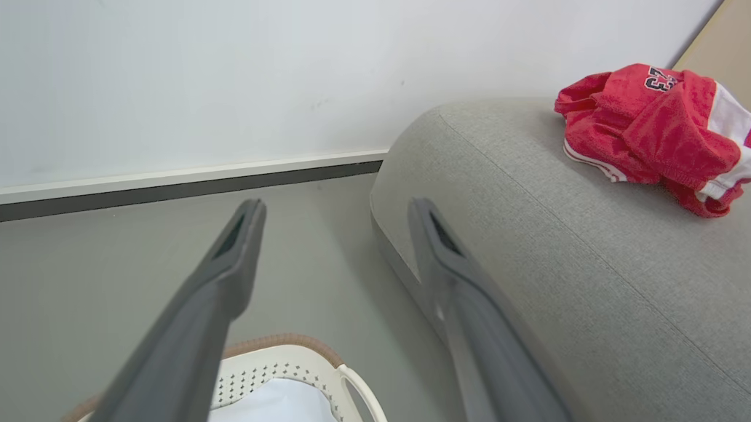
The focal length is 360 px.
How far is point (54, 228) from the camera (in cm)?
60.5
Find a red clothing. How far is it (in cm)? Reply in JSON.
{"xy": [663, 129], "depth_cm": 36.5}
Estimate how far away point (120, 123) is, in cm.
57.8
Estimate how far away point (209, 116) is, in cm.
64.2
